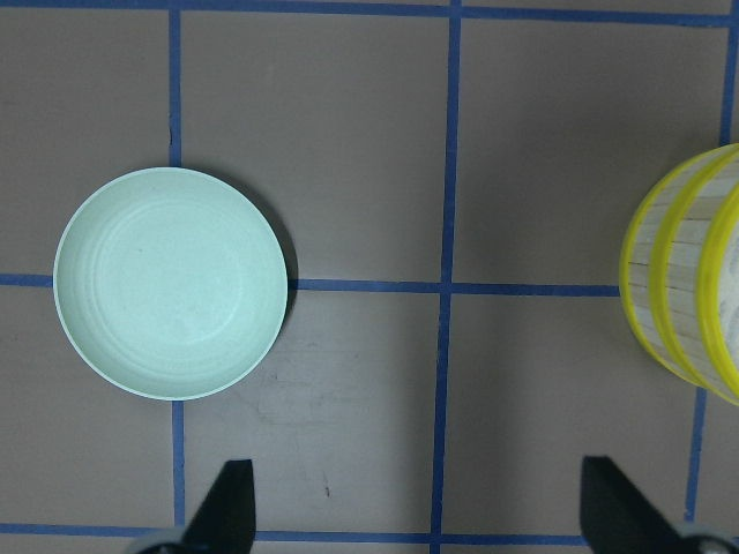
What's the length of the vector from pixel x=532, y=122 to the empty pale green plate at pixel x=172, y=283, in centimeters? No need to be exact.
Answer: 35 cm.
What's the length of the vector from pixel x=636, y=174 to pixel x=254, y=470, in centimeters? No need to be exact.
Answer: 44 cm.
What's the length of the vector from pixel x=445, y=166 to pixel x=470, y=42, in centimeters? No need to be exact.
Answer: 11 cm.
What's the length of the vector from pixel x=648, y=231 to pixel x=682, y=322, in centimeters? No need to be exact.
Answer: 9 cm.
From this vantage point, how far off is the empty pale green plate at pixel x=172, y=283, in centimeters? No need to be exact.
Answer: 48 cm.
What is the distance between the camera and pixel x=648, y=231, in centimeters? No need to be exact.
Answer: 45 cm.
